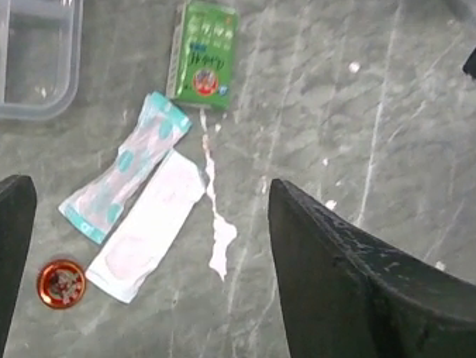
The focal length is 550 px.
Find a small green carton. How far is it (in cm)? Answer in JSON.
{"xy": [199, 78], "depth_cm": 31.0}
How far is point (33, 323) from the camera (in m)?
0.293
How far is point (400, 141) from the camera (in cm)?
38.7
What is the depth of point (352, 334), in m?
0.080
